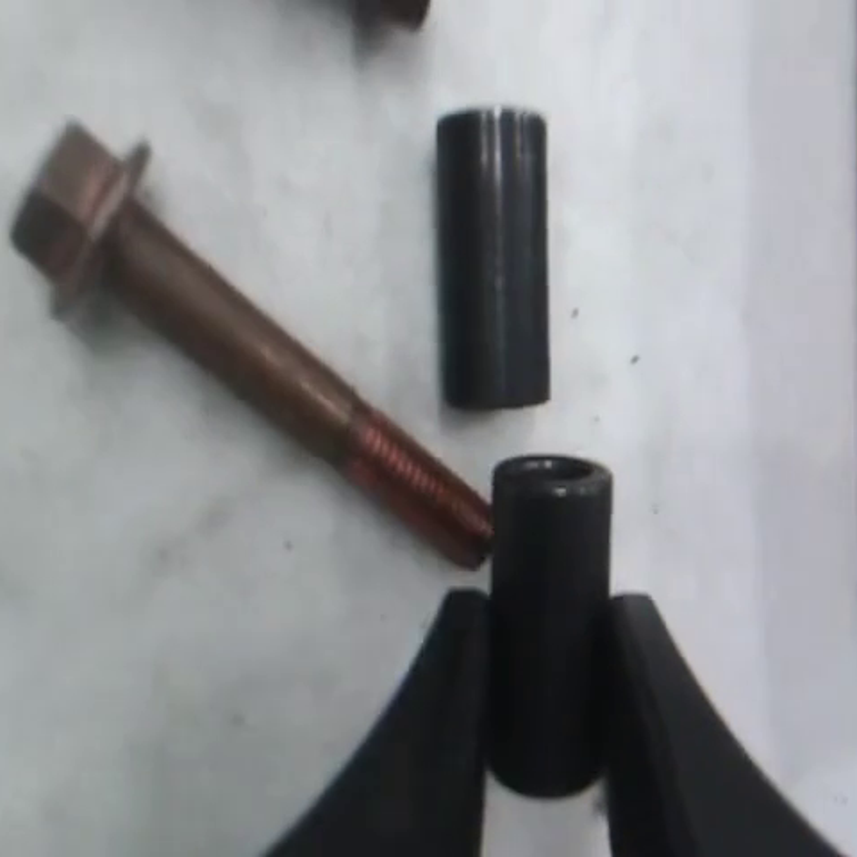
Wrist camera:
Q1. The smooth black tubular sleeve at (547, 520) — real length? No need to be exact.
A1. Maybe 4 cm.

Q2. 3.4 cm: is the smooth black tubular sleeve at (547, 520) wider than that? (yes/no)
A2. no

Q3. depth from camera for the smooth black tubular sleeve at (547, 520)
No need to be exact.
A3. I'd estimate 11 cm.

